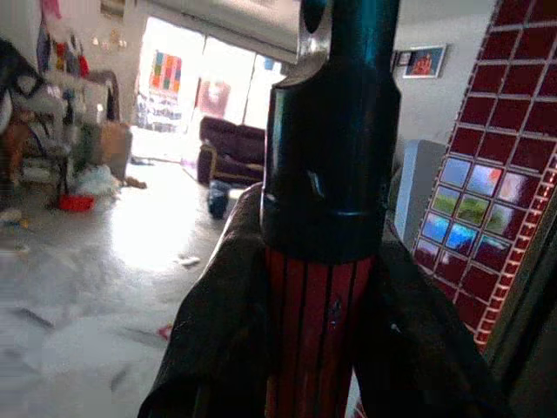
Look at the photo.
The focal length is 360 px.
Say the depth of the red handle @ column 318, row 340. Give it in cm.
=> 6.7 cm
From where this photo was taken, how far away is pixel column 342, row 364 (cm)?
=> 7.1 cm
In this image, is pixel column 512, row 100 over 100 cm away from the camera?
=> no
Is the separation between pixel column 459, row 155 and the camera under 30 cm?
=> no
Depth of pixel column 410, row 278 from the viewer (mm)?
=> 64 mm
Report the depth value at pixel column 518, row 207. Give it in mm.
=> 523 mm
